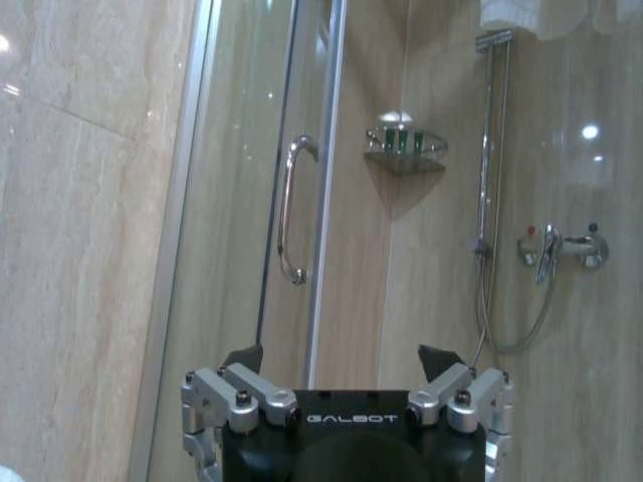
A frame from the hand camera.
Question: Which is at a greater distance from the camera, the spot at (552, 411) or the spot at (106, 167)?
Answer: The spot at (552, 411).

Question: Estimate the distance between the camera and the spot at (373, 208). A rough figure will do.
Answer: 1244 millimetres.

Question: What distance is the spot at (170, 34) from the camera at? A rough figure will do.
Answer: 746 millimetres.

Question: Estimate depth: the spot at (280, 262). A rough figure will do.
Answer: 448 millimetres.

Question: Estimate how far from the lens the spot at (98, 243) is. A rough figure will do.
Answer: 657 millimetres.

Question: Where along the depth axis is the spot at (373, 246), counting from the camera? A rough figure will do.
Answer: 1244 millimetres.

